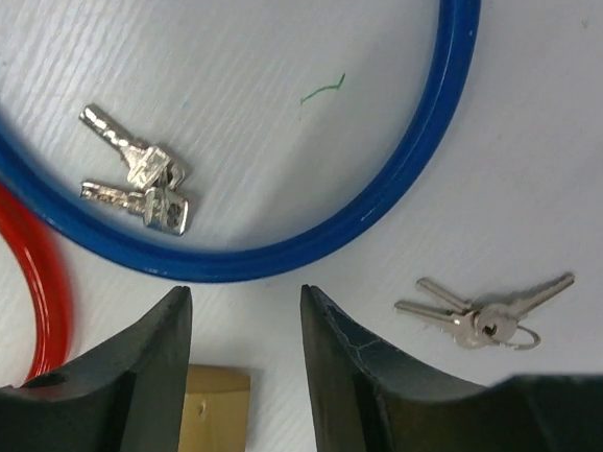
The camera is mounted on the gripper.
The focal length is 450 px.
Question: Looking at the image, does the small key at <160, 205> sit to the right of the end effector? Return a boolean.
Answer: False

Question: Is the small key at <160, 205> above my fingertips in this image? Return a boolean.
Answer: True

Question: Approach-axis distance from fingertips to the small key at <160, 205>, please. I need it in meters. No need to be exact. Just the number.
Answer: 0.03

